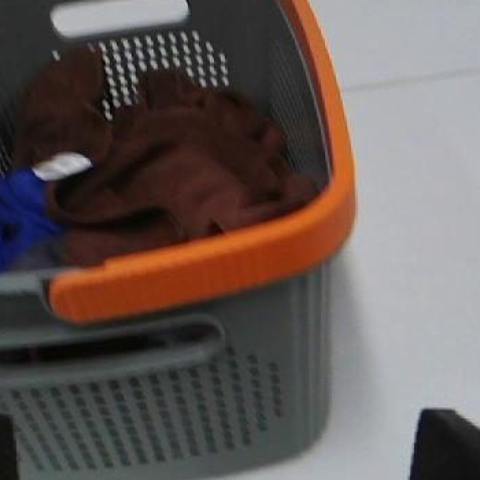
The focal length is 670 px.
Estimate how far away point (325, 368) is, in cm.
39.6
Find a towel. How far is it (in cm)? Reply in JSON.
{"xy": [173, 169], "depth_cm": 49.1}
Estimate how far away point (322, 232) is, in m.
0.299
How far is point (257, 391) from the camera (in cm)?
36.8
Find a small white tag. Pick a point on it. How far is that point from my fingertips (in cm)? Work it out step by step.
Where the fingertips would meet: at (211, 460), depth ≈ 12.1 cm
Small white tag: at (61, 165), depth ≈ 46.7 cm
Forward = object depth - fingertip depth = 46.7 - 12.1 = 34.6 cm
Right of the fingertips ≈ -10.4 cm
Down from the fingertips ≈ -11.3 cm
Straight-line distance = √(forward² + right² + down²) = √(34.6² + (-10.4)² + (-11.3)²) = 37.9 cm
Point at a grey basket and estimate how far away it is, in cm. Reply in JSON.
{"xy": [188, 395], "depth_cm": 36.0}
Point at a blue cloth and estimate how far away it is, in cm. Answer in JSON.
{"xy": [8, 225], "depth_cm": 49.6}
